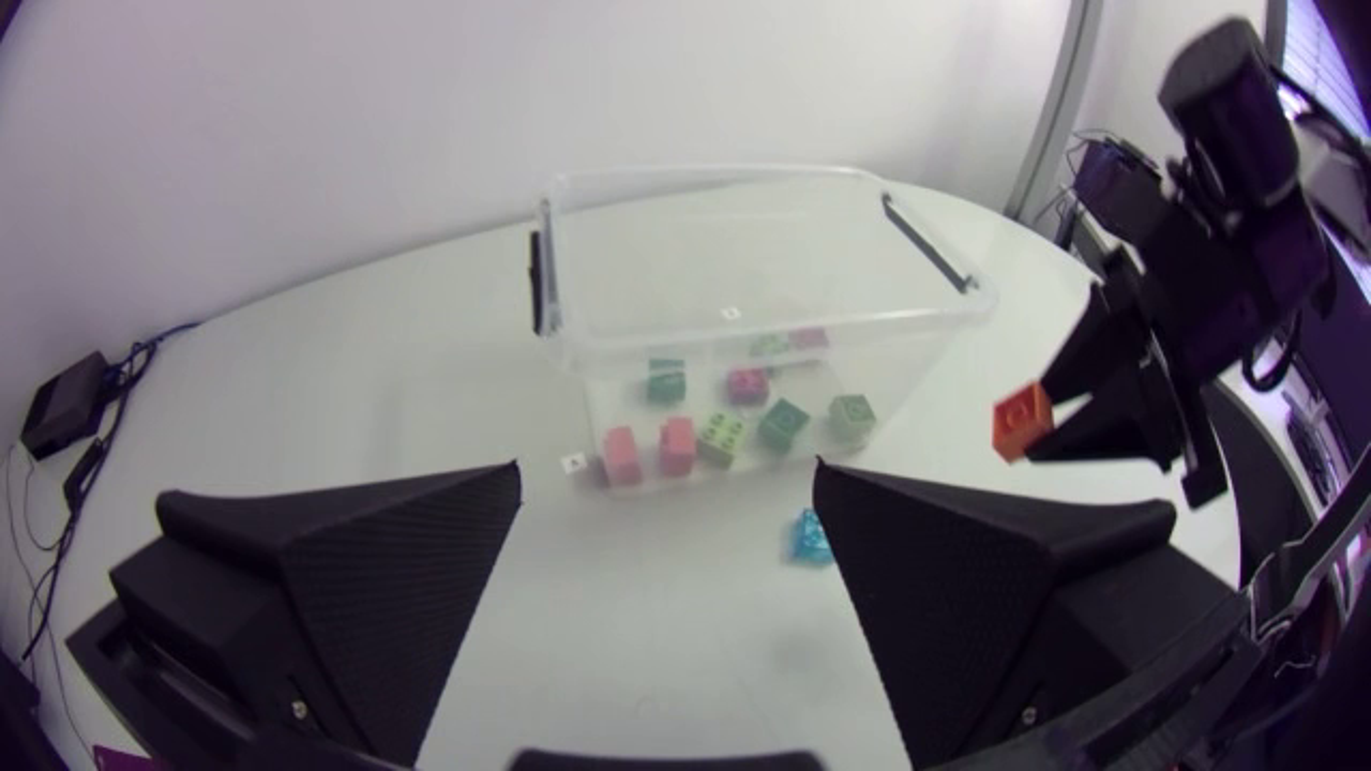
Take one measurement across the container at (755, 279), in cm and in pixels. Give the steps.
Actual span ≈ 23.2 cm
Edge pixels: (752, 168), (779, 462)
Span in pixels = √((779 − 752)² + (462 − 168)²) = 295 px
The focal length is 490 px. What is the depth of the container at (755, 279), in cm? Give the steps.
Depth = focal length × actual span ÷ span in pixels = 490 × 23.2 ÷ 295 = 38.5 cm
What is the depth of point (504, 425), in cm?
38.8
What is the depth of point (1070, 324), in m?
0.55
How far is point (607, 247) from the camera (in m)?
0.36
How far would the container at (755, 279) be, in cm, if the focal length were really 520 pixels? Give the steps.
Depth = focal length × actual span ÷ span in pixels = 520 × 23.2 ÷ 295 = 40.9 cm
